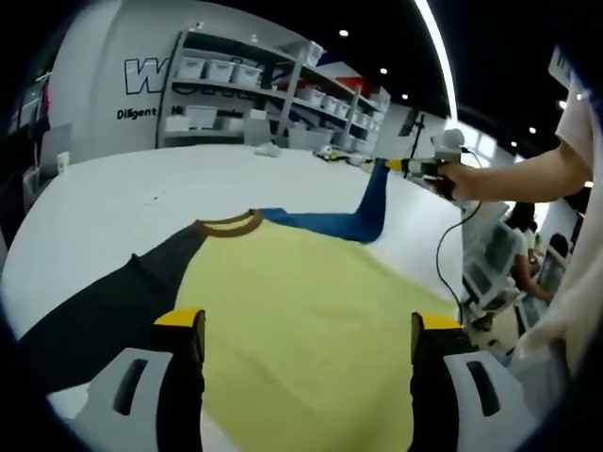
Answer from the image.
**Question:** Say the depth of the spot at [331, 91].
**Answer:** 3.20 m

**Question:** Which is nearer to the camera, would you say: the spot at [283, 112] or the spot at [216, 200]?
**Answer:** the spot at [216, 200]

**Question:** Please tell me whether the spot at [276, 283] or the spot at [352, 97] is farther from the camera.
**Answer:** the spot at [352, 97]

